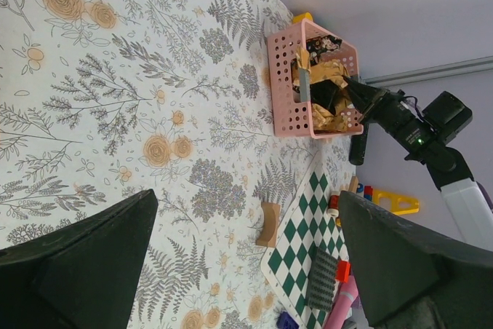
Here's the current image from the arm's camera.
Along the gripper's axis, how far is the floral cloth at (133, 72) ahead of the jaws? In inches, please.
8.9 in
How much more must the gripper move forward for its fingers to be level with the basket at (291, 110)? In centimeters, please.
35.1 cm
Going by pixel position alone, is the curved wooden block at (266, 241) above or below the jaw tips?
below
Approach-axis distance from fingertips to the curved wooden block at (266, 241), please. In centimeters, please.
15.5 cm
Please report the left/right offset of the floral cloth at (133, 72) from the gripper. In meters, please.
left by 0.133 m
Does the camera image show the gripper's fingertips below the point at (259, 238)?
no
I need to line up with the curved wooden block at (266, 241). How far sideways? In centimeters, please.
right by 3.1 cm
